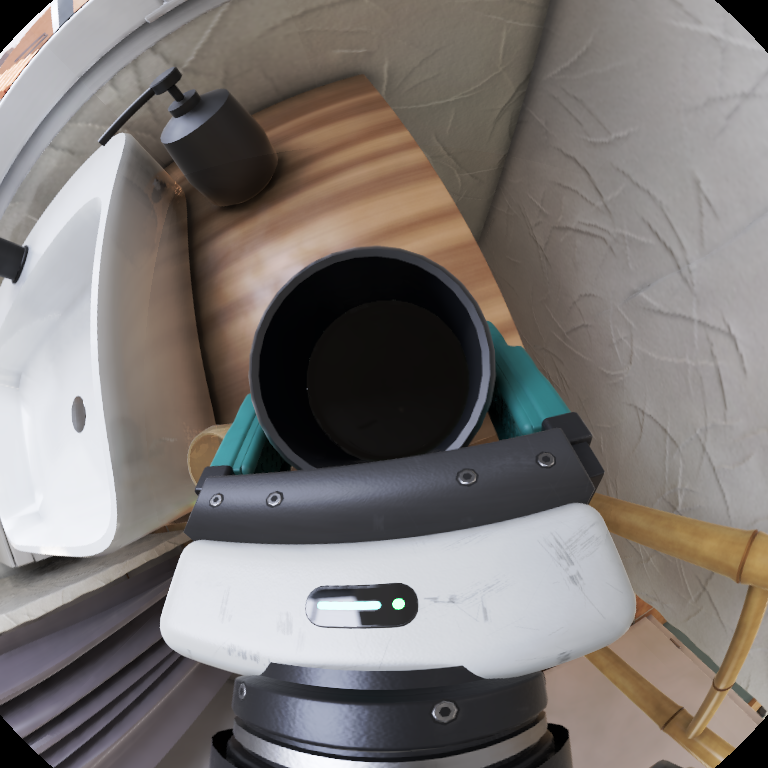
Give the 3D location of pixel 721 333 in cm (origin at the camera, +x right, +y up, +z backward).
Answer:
(39.9, 6.0, -19.7)

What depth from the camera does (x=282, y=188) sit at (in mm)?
252

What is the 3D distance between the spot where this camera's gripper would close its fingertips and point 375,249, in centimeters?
7.0

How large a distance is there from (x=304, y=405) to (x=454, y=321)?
0.079m

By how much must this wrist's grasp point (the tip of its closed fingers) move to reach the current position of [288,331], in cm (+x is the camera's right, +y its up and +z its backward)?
(-3.7, 0.9, 4.0)

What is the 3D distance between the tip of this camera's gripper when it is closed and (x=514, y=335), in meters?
0.124

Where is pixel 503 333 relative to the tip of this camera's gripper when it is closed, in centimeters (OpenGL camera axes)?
(9.2, 2.8, -6.7)

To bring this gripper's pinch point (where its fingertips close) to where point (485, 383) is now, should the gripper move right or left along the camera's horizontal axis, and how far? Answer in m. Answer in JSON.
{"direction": "right", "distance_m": 0.029}

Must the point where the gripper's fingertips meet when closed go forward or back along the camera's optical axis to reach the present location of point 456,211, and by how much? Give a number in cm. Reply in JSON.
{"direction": "forward", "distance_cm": 7.8}

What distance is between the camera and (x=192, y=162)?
0.576 ft

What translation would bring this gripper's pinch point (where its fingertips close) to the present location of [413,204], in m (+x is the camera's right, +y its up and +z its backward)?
(0.026, 0.147, -0.082)

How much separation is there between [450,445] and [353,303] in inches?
3.56

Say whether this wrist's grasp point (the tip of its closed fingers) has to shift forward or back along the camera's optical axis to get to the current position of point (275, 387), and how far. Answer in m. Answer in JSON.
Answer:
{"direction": "back", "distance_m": 0.045}

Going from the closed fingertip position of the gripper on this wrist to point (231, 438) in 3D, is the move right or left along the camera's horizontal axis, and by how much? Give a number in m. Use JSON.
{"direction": "left", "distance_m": 0.056}

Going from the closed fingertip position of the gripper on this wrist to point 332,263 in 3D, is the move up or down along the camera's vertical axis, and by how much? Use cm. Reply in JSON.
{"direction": "up", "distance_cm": 2.8}

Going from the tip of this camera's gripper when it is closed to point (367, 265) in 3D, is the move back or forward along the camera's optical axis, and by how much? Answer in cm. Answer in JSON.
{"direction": "back", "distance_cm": 5.3}

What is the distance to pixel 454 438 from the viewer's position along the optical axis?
9.8cm

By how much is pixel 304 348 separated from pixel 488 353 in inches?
3.47

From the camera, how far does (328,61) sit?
22.7cm

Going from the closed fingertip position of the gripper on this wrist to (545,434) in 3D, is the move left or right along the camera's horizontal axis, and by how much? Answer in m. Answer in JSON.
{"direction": "right", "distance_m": 0.037}
